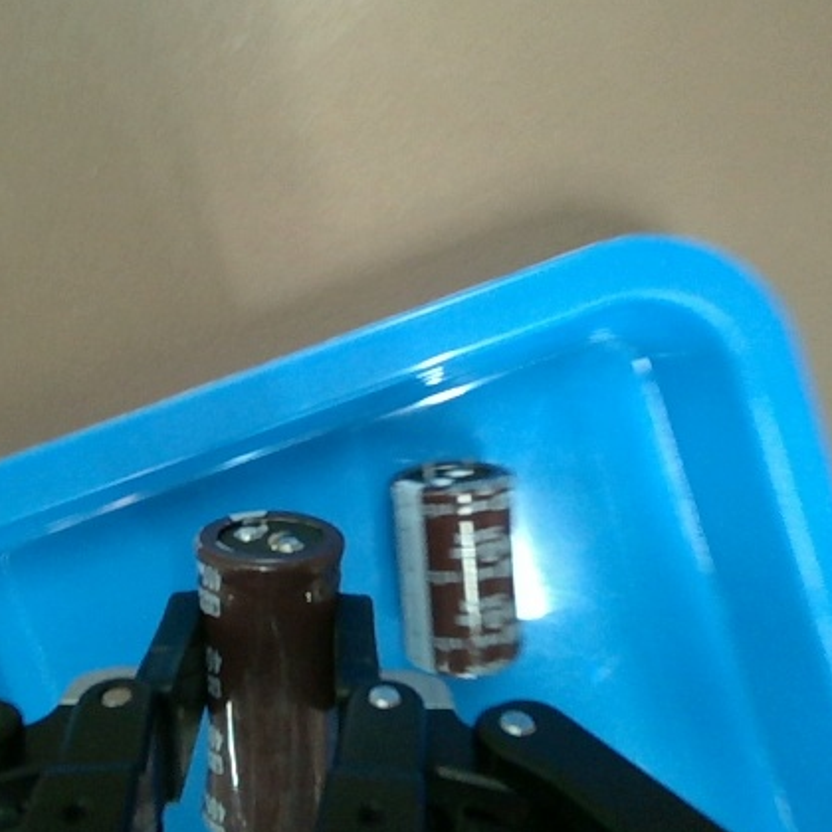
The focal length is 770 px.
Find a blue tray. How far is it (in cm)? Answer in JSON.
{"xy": [624, 373], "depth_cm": 20.1}
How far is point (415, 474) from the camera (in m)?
0.192
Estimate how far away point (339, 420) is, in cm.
20.1
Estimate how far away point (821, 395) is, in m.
0.205
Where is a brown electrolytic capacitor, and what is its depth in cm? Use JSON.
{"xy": [454, 506], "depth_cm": 17.6}
